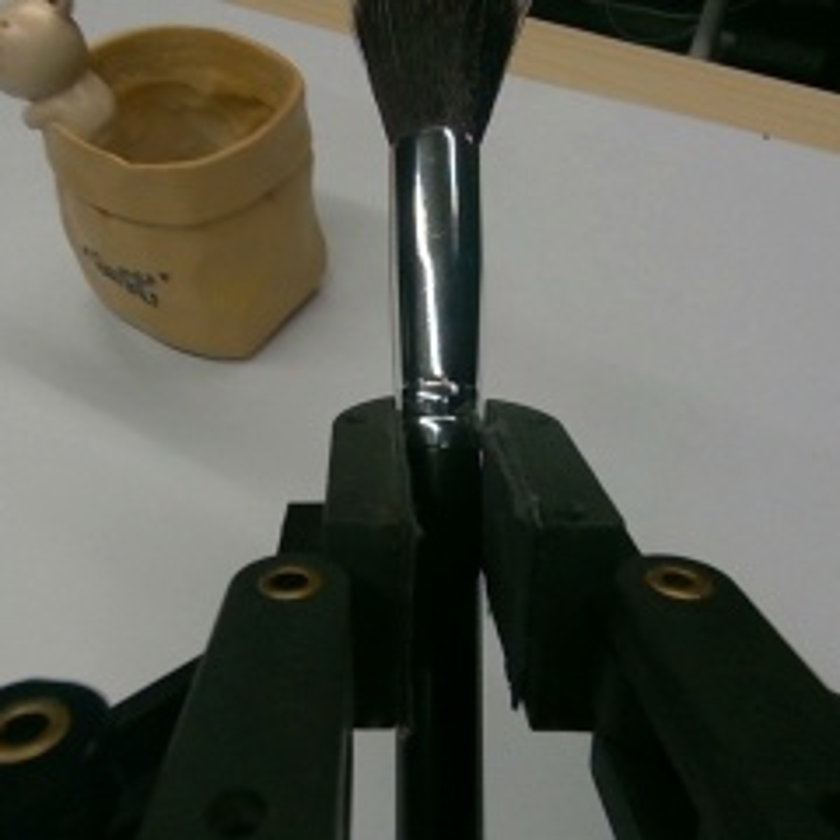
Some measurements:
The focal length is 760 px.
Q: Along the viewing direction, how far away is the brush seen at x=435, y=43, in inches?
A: Around 3.5 inches
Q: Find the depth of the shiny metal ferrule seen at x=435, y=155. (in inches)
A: Around 3.5 inches
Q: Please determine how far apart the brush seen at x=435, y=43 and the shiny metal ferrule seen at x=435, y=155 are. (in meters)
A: Around 0.013 meters
